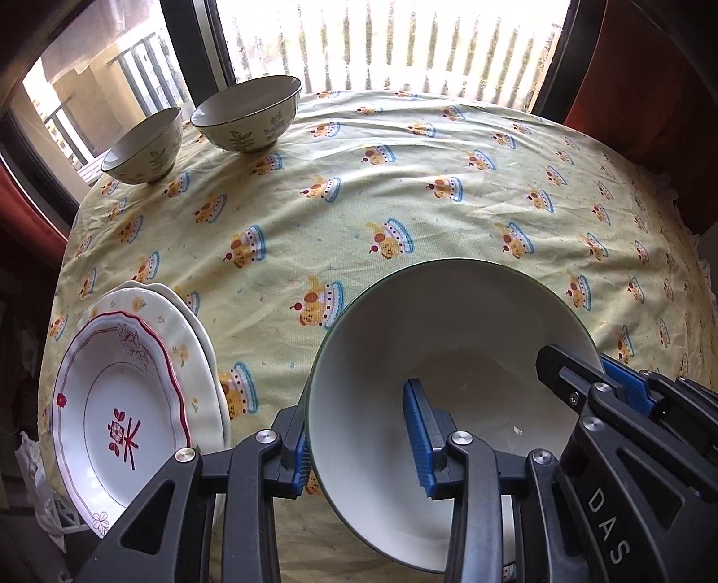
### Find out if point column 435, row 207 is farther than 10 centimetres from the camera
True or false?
true

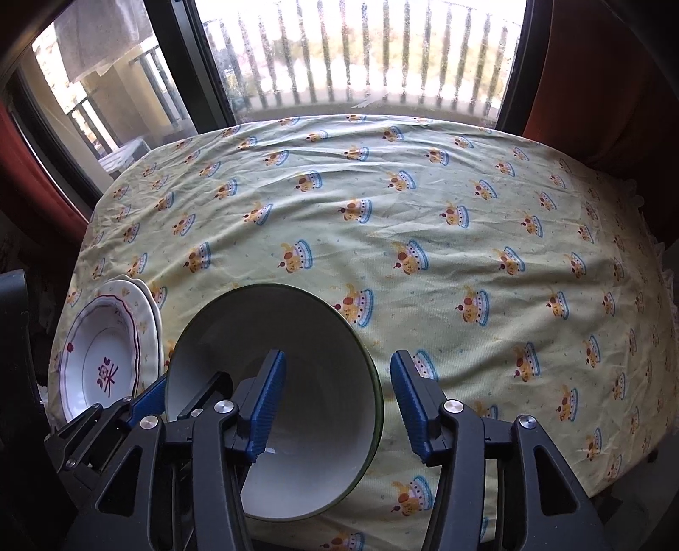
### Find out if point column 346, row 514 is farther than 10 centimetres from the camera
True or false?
true

